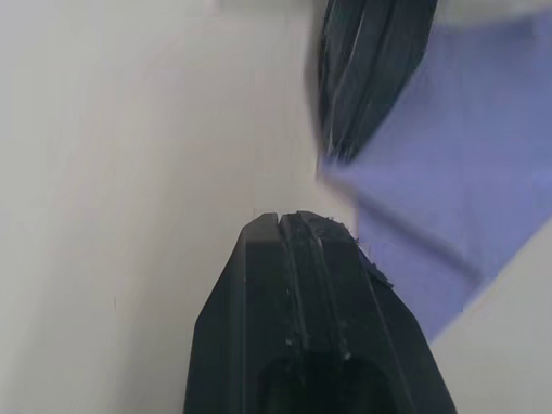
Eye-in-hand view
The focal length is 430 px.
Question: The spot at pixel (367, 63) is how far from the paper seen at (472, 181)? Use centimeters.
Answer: 4.6 cm.

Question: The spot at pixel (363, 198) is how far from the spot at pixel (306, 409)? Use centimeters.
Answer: 7.5 cm.

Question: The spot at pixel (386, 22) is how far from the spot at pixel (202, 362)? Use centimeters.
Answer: 10.3 cm.

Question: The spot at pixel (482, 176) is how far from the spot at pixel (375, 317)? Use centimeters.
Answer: 8.3 cm.

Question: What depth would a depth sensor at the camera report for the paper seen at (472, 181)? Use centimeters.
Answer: 12.6 cm.

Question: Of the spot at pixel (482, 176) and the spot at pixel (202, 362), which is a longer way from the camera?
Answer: The spot at pixel (482, 176).

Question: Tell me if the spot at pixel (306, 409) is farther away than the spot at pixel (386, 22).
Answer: No.

